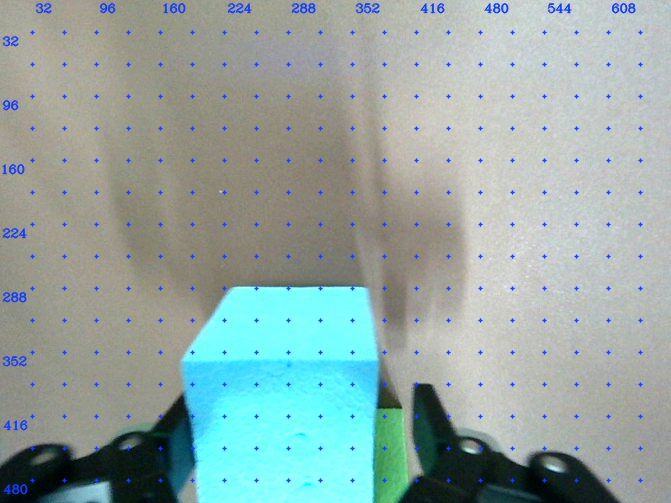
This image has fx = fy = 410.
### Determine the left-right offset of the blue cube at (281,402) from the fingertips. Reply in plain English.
Lining my fingers up with the blue cube at (281,402) takes a sideways move of 0.007 m to the left.

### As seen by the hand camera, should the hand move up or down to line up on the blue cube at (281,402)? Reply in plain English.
Judging by the wrist camera, the tool tip reaches alignment with the blue cube at (281,402) by moving up.

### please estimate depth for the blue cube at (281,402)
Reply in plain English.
The z-distance from the camera to the blue cube at (281,402) is 0.123 m.

